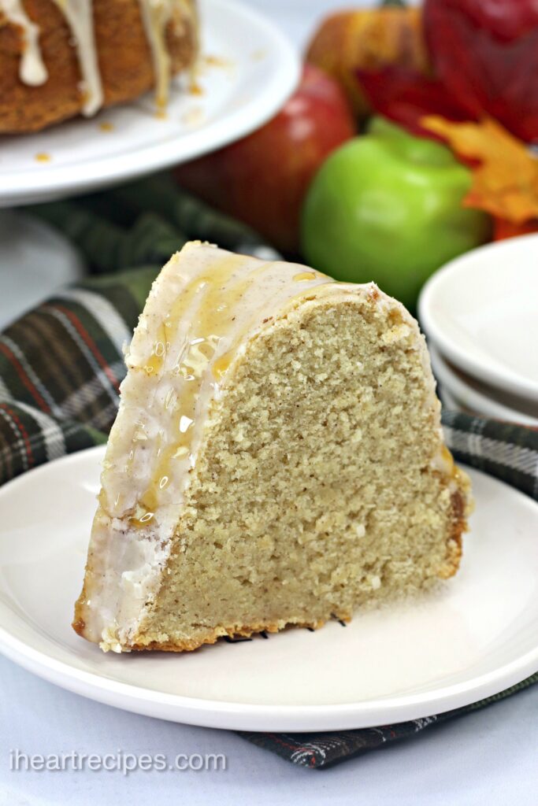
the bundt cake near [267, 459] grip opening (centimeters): 8.8
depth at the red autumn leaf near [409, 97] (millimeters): 563
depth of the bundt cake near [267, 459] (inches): 14.4
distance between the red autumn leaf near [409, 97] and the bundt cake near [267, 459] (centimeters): 23.7
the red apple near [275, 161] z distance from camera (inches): 22.2
